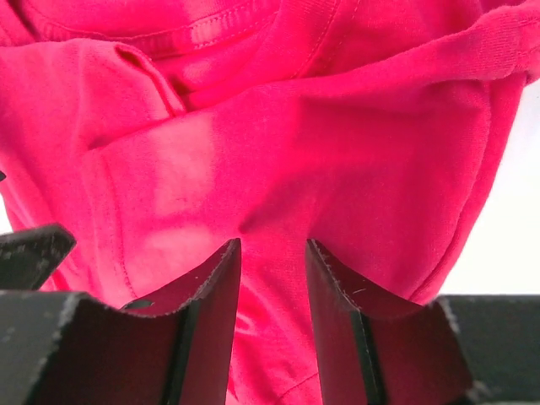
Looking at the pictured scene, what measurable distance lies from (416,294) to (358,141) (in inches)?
2.90

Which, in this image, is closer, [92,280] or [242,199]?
[242,199]

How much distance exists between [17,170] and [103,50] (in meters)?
0.100

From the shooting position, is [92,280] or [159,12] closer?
[159,12]

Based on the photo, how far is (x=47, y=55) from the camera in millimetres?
178

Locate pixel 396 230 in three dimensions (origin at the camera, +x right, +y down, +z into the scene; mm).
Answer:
(54, 12, 146)

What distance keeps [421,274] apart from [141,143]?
15.1 centimetres

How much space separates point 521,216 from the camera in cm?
13.1

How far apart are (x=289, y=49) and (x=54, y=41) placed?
130 millimetres

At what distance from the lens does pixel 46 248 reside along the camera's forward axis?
0.432 feet

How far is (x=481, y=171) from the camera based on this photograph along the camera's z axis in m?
0.129

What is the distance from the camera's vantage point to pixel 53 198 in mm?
212

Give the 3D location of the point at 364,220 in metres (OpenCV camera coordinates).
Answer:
(0.042, 0.007, 0.151)

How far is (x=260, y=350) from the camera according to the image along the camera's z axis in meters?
0.183

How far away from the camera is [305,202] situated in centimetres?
15.8

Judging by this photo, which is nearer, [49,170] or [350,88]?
[350,88]

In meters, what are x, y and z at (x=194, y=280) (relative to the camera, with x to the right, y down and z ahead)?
(-0.024, 0.022, 0.098)

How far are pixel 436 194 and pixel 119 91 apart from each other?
161mm

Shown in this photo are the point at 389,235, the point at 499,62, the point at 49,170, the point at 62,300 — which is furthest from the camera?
the point at 49,170

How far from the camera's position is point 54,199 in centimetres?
21.2

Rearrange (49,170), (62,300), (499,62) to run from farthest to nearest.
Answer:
(49,170) → (499,62) → (62,300)

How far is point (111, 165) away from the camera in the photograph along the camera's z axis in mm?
183

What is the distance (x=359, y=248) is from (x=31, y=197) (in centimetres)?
20.3
